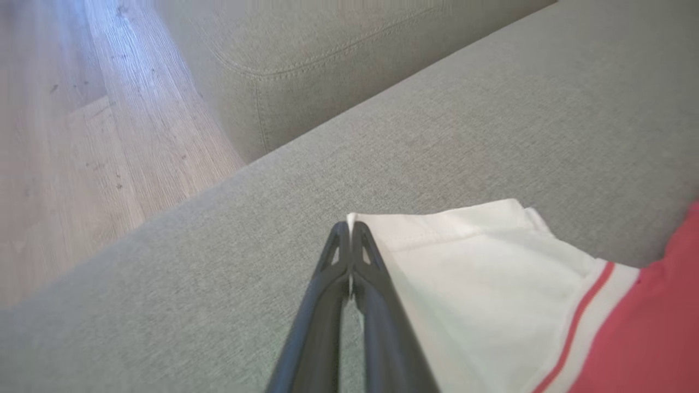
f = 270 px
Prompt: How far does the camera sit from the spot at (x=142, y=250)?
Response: roughly 17.7 centimeters

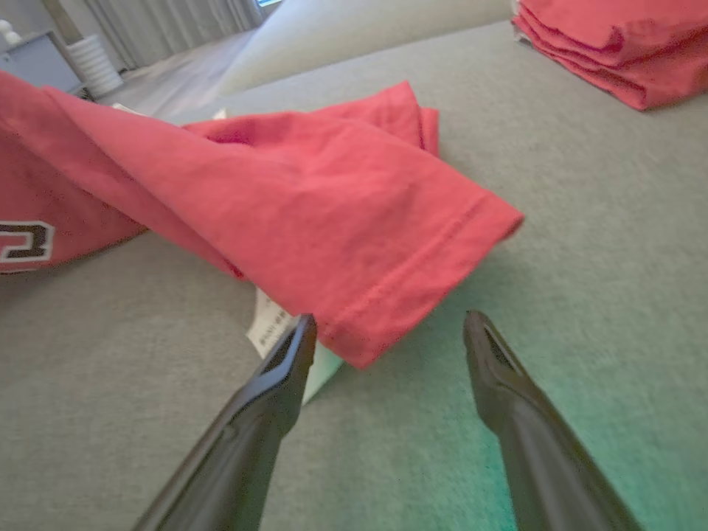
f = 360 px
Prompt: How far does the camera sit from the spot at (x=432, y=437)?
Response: roughly 10.4 centimeters

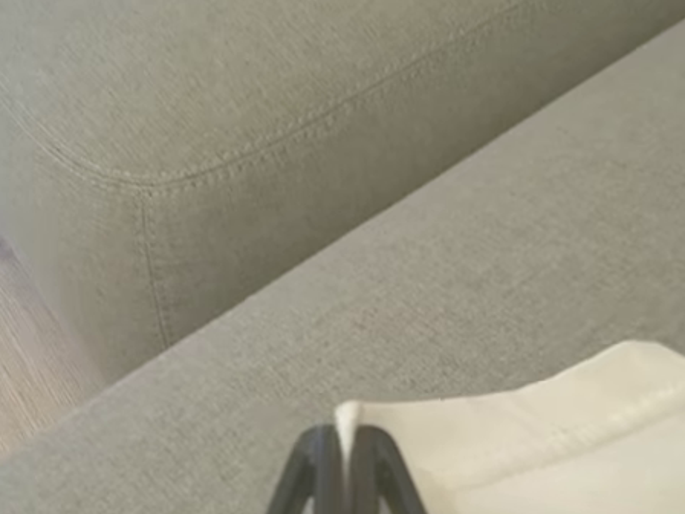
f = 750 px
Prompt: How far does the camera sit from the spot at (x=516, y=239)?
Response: roughly 27.7 centimeters

